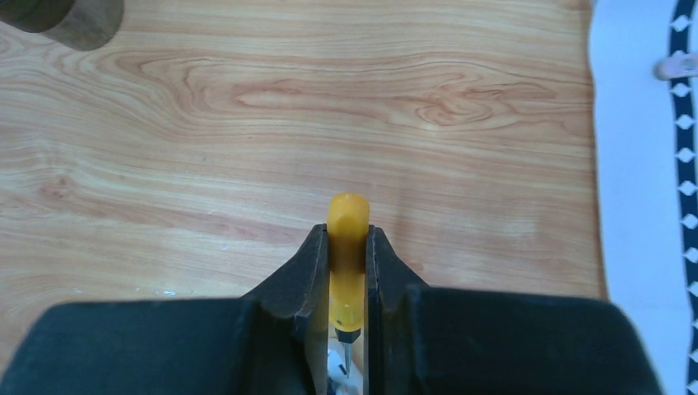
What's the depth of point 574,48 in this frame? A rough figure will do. 8 inches
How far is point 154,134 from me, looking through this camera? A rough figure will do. 10 inches
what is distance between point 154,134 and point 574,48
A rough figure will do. 11 inches
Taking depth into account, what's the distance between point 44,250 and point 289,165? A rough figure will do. 8 inches
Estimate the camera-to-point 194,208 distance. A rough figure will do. 10 inches
